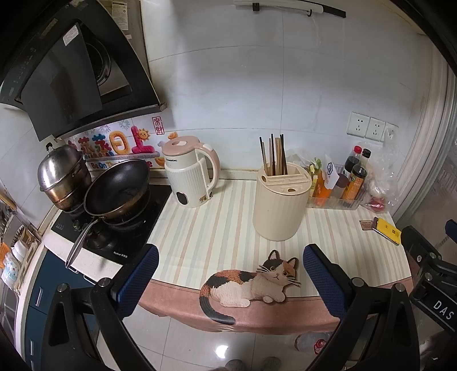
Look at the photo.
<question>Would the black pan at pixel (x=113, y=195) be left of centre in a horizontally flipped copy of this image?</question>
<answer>no</answer>
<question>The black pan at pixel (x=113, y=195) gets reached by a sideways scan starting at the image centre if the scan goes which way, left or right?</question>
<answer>left</answer>
